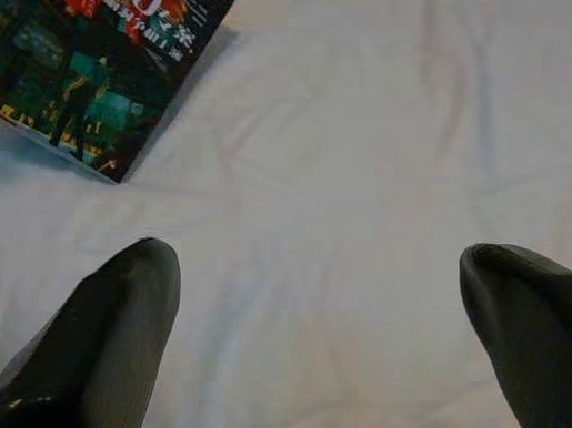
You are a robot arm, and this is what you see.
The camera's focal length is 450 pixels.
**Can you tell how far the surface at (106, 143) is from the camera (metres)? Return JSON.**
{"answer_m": 0.284}

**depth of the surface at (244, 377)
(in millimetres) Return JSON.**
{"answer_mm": 219}

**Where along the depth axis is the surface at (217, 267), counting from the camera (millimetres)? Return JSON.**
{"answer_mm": 247}

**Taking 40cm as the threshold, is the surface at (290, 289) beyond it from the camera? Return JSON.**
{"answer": false}

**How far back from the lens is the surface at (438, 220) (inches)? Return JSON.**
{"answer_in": 10.2}

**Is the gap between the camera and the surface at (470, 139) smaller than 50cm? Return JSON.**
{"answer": true}

